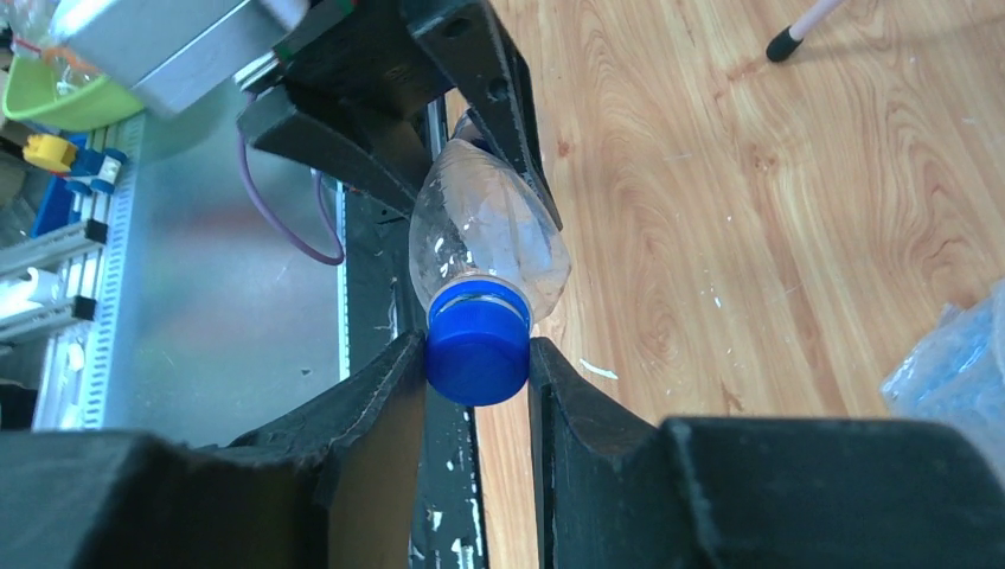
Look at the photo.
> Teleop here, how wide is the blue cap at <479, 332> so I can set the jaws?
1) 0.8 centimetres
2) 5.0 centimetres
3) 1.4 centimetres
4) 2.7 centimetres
4
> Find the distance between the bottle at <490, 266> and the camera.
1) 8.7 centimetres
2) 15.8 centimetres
2
